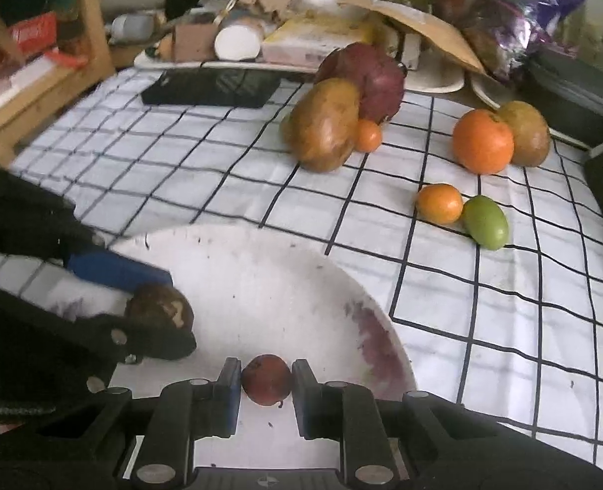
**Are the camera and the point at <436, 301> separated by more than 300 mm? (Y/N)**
N

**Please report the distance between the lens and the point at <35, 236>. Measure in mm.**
Depth: 135 mm.

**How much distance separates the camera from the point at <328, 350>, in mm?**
Close to 171 mm.

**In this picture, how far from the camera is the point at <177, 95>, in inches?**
That's 14.2 in.

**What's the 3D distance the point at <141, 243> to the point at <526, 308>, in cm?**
Somewhere around 22.8 cm.

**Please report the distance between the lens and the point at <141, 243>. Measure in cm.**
19.1 cm.

